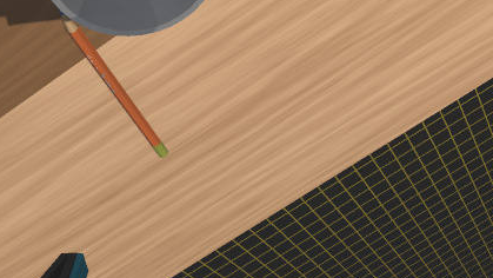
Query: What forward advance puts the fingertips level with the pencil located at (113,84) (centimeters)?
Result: approximately 25.3cm
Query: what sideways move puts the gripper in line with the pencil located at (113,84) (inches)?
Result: left 4.6in
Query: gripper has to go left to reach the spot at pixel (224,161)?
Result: yep
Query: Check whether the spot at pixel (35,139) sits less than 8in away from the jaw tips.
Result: nope
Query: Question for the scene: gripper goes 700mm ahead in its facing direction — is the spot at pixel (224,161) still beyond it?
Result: nope
